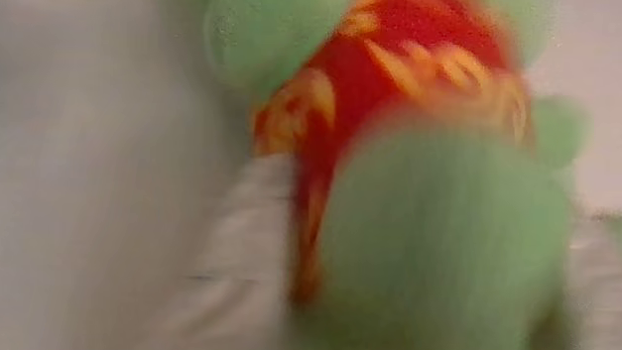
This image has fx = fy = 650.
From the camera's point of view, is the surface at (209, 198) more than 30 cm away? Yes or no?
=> no
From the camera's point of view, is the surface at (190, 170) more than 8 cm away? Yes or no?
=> yes
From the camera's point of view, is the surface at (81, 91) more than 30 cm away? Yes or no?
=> no
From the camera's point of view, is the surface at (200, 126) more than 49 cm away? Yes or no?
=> no
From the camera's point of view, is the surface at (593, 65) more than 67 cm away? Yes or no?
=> no
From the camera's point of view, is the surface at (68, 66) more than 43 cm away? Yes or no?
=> no
